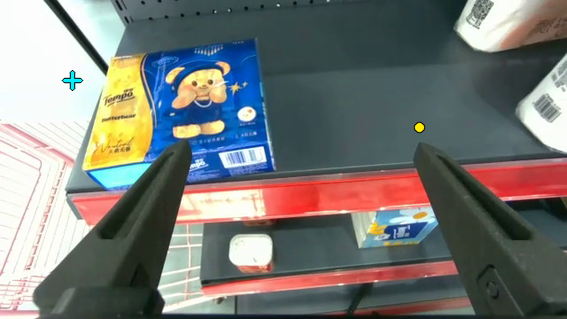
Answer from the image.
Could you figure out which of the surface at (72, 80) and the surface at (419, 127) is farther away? It's the surface at (72, 80).
